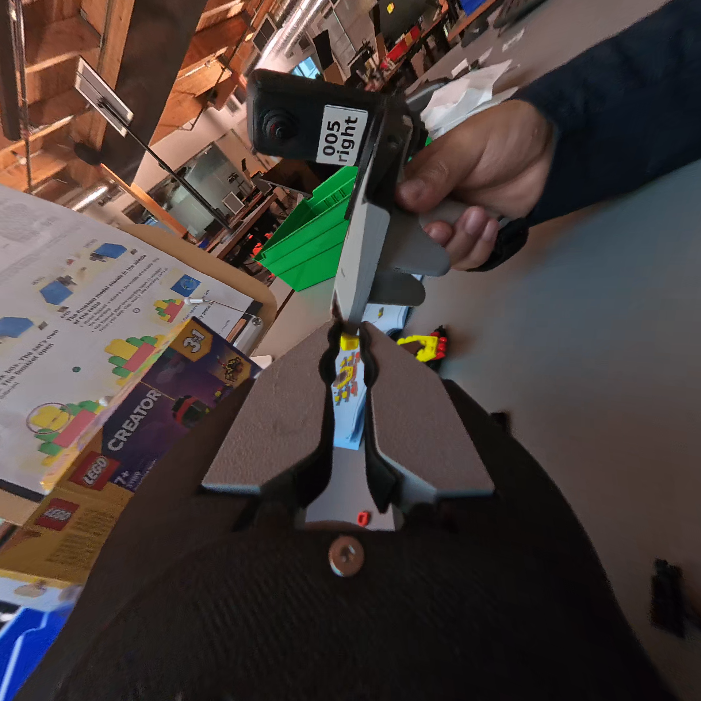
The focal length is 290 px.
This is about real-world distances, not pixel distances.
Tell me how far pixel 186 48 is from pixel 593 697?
18.468 feet

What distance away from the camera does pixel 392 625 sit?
0.042 meters

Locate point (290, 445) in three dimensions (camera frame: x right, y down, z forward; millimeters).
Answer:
(-15, 24, 73)

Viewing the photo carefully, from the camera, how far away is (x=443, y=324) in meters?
0.269

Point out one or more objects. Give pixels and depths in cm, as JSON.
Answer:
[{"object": "small yellow brick", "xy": [349, 342], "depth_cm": 14.5}, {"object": "clipboard", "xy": [76, 303], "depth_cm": 32.9}, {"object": "green bin", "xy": [311, 242], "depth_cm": 46.2}]

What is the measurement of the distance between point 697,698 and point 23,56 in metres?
5.214

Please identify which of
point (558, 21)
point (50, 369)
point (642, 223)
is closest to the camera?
point (642, 223)

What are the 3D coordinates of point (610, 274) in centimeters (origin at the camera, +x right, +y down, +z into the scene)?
(17.4, -5.1, 19.7)

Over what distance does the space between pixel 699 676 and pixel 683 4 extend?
32.8cm

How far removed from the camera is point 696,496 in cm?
11.5

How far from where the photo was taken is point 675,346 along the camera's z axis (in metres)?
0.150

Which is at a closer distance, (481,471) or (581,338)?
(481,471)

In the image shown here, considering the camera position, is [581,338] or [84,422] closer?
[581,338]

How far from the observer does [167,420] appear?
9.47 inches

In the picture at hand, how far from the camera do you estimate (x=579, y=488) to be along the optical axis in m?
0.138

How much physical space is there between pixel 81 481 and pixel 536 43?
90.8 cm

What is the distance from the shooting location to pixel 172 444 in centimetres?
24.0

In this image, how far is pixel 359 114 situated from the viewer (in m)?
0.197
